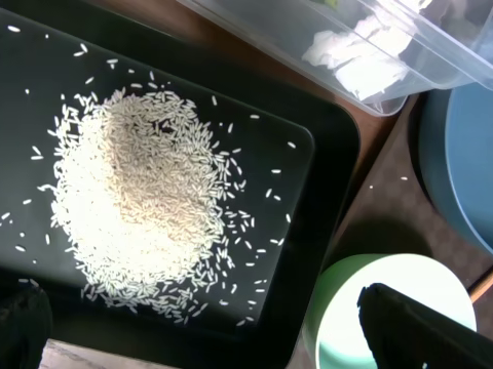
Input: Break down the path from the hand to the light blue bowl seen at (475, 118) into its three gripper-frame parts.
A: right: 8.9 in, up: 0.1 in, forward: 7.9 in
B: left: 8.9 in, up: 0.1 in, forward: 7.9 in
Output: A
Input: The pale green bowl seen at (409, 272): left or right of the hand?
A: left
B: right
Output: B
Input: The pale green bowl seen at (409, 272) — how far ahead of the fingertips along the approach axis?
A: 4.5 in
B: 8.2 in
Output: A
